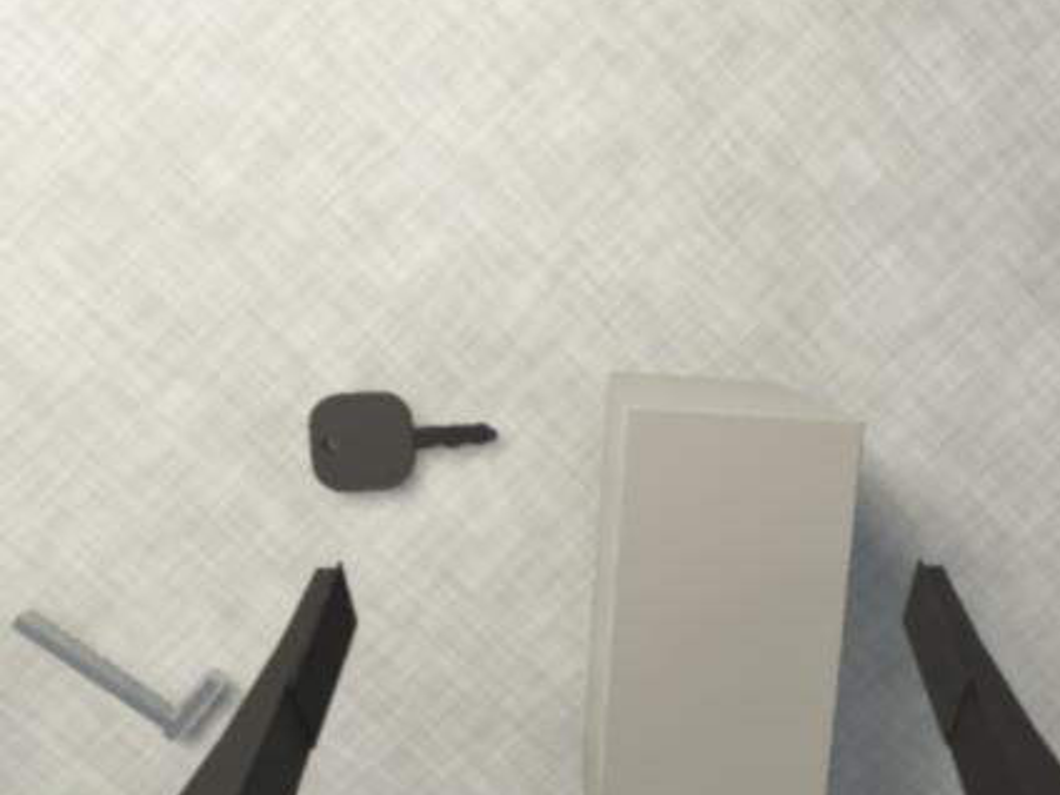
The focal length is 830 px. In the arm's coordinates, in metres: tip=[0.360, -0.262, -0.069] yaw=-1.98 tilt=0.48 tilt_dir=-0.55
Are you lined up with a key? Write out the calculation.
Key: pixel (376, 441)
Where the gripper would land: (624, 559)
Gap right in the picture ~ -0.061 m
Gap up in the picture ~ 0.012 m
Picture right, in the arm's axes = (cos(yaw), sin(yaw)) = (cos(-1.98), sin(-1.98)) = (-0.398, -0.917)
Picture up, in the arm's axes = (-sin(yaw), cos(yaw)) = (0.917, -0.398)
Move = gap right * picture right + gap up * picture up = -0.061 * (-0.398, -0.917) + 0.012 * (0.917, -0.398) = (0.035, 0.051) m
New position = tip + move = (0.360, -0.262) + (0.035, 0.051) = (0.395, -0.211) m
Length of the move = sqrt(0.035**2 + 0.051**2) = 0.062 m
Lined up (within 0.02 m)? 0.062 >= 0.02, so no
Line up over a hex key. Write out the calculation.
Hex key: pixel (121, 681)
Where the gripper would land: (624, 559)
Gap right in the picture ~ -0.127 m
Gap up in the picture ~ -0.050 m
Picture right, in the arm's axes = (cos(yaw), sin(yaw)) = (cos(-1.98), sin(-1.98)) = (-0.398, -0.917)
Picture up, in the arm's axes = (-sin(yaw), cos(yaw)) = (0.917, -0.398)
Move = gap right * picture right + gap up * picture up = -0.127 * (-0.398, -0.917) + (-0.050) * (0.917, -0.398) = (0.005, 0.136) m
New position = tip + move = (0.360, -0.262) + (0.005, 0.136) = (0.365, -0.126) m
Length of the move = sqrt(0.005**2 + 0.136**2) = 0.136 m
Lined up before moving (within 0.02 m)? 0.136 >= 0.02, so no
